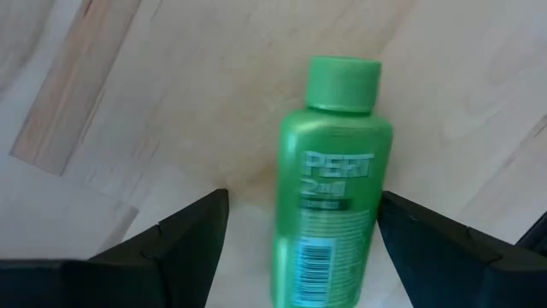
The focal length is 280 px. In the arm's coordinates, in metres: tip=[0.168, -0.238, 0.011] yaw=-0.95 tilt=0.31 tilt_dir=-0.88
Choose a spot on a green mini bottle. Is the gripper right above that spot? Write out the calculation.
Green mini bottle: pixel (333, 188)
Spot straight below the gripper: (301, 204)
Error right in the image ≈ 0.003 m
Error up in the image ≈ 0.015 m
Image right, in the arm's axes = (cos(yaw), sin(yaw)) = (cos(-0.95), sin(-0.95)) = (0.582, -0.813)
Image up, in the arm's axes = (-sin(yaw), cos(yaw)) = (0.813, 0.582)
Move = error right × image right + error up × image up = 0.003 × (0.582, -0.813) + 0.015 × (0.813, 0.582) = (0.014, 0.006) m
Target = tip + move = (0.168, -0.238) + (0.014, 0.006) = (0.182, -0.232) m
Distance to move = √(0.014² + 0.006²) = 0.015 m
Lined up (within 0.02 m)? 0.015 < 0.02, so yes
